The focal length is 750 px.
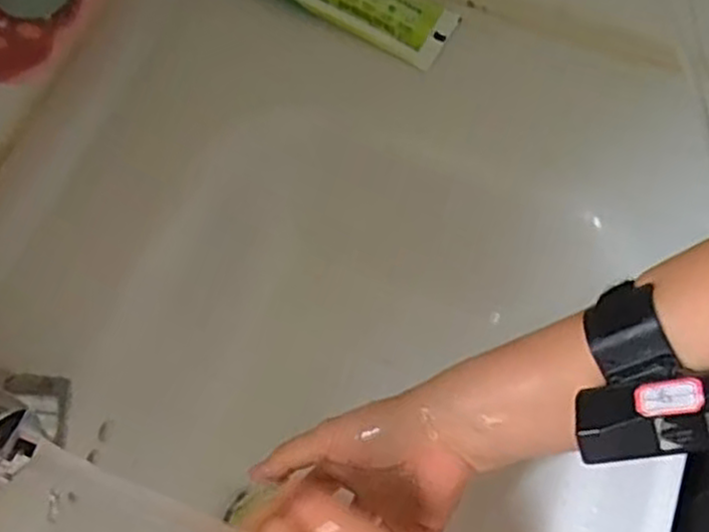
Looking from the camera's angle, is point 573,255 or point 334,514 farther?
point 573,255

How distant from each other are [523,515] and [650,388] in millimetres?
178

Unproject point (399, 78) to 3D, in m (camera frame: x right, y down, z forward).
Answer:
(0.035, -0.140, 0.564)

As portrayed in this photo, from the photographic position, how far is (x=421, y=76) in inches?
22.02

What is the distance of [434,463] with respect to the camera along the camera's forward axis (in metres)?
0.410

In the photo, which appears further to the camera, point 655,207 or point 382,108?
point 382,108

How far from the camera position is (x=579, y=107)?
0.550 m

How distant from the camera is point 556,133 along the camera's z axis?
0.553 m

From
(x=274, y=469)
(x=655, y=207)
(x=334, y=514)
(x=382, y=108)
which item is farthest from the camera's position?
(x=382, y=108)

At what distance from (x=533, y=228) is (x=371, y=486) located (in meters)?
0.238

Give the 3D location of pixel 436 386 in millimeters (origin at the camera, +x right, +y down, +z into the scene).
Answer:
(45, 66, 409)

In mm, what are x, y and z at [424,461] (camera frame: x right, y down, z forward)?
(39, 108, 412)

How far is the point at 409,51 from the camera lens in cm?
55.8

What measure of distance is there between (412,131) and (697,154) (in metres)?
0.207

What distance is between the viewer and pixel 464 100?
558mm

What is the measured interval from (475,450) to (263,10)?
0.377m

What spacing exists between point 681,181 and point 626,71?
94 mm

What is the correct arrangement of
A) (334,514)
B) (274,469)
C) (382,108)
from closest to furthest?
(334,514), (274,469), (382,108)

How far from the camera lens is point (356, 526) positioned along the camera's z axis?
35.4 centimetres

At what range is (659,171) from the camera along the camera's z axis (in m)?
0.530

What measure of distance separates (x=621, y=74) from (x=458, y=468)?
1.058ft

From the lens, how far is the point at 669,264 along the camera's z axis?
36.1 cm
